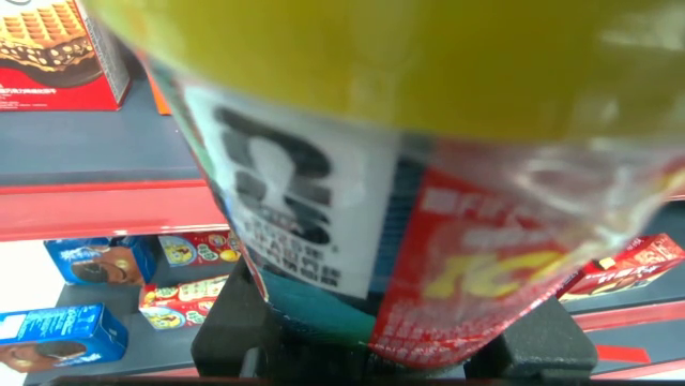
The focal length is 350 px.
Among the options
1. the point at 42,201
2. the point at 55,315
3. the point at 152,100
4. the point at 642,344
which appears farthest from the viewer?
the point at 642,344

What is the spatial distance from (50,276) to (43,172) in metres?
0.446

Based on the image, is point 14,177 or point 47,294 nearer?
point 14,177

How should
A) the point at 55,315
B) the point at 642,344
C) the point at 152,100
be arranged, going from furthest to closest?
the point at 642,344, the point at 55,315, the point at 152,100

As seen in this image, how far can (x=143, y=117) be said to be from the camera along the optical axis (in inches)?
11.31

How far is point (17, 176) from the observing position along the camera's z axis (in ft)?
0.766

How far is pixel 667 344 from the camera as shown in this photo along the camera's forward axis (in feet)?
2.291

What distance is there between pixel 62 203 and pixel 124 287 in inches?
16.44

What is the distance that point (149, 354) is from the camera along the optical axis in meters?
0.535

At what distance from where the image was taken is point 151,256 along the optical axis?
583 millimetres

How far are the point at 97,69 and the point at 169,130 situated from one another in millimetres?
66

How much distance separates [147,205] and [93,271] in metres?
0.419

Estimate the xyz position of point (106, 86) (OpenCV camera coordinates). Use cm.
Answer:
(-18.8, -8.6, 27.4)

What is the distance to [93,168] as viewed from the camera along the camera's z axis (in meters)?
0.244

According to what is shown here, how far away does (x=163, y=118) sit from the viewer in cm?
29.0

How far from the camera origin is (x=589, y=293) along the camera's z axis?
0.696 m

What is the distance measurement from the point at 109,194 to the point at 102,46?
0.377 ft

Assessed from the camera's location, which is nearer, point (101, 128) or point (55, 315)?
point (101, 128)

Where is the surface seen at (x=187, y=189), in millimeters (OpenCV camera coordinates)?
(-111, -5, 247)

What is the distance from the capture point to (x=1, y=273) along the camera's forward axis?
1.814 feet

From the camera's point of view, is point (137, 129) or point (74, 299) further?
point (74, 299)

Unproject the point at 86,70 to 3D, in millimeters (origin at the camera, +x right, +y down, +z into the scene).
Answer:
(-195, -95, 262)

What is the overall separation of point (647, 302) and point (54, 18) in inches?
39.89
